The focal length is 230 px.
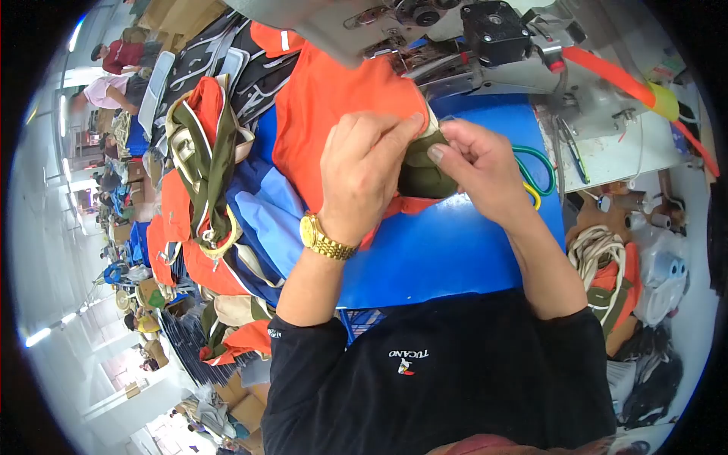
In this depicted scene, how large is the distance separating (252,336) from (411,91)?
0.911 metres

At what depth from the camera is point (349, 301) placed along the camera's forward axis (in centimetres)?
52.6

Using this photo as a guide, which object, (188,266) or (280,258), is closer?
(280,258)

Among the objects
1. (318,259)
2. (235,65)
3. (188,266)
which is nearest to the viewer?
(318,259)

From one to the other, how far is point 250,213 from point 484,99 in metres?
0.465

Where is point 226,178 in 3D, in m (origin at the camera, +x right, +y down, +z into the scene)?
(-0.310, -0.125, 0.425)

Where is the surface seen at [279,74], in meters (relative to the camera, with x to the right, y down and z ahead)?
(-0.221, -0.398, 0.438)

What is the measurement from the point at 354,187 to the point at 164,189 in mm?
1129

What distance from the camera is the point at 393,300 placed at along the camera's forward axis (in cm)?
46.5

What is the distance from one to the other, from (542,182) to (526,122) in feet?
0.330

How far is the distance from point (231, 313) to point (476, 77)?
2.820ft

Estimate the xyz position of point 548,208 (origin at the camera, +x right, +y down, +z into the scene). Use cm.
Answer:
(28.8, -4.5, 29.5)

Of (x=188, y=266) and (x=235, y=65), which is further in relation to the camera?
(x=188, y=266)

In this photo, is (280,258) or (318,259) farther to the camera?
(280,258)

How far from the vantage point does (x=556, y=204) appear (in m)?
0.288

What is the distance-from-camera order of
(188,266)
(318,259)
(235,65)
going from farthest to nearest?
(188,266)
(235,65)
(318,259)

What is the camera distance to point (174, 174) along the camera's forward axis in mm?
721

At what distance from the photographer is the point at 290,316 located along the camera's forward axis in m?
0.314

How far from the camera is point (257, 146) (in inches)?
20.50

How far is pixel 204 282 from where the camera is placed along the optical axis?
706 mm

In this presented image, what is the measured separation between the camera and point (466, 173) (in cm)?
20.5

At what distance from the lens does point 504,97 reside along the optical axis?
27.5 centimetres

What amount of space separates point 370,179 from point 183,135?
625mm
